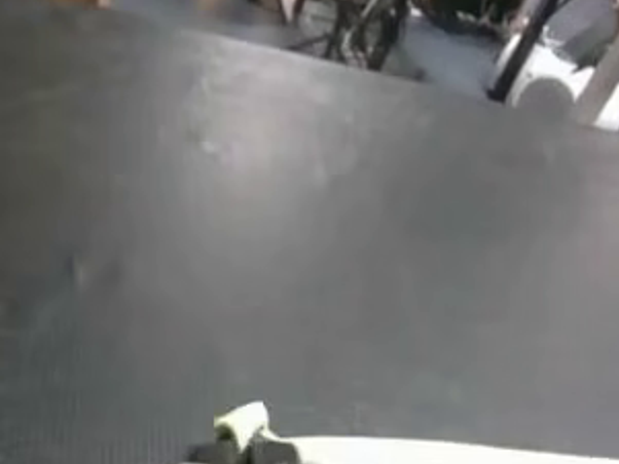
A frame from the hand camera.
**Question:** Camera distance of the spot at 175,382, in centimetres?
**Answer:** 24

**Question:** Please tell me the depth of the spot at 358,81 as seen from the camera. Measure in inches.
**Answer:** 21

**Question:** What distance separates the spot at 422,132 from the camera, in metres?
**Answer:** 0.51

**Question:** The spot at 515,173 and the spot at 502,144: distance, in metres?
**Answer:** 0.04

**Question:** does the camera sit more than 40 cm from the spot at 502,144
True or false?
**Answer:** True.

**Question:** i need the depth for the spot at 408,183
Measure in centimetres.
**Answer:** 44

